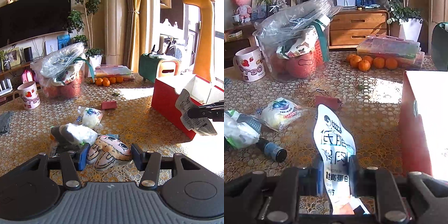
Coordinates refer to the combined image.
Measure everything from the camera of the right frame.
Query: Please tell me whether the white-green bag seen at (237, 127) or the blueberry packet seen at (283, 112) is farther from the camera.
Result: The blueberry packet
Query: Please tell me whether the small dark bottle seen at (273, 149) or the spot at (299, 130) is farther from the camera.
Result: The spot at (299, 130)
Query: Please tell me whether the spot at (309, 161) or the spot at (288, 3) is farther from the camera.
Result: The spot at (288, 3)
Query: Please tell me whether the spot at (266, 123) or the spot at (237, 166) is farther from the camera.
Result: The spot at (266, 123)
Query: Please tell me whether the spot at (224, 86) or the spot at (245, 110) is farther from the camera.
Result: The spot at (224, 86)
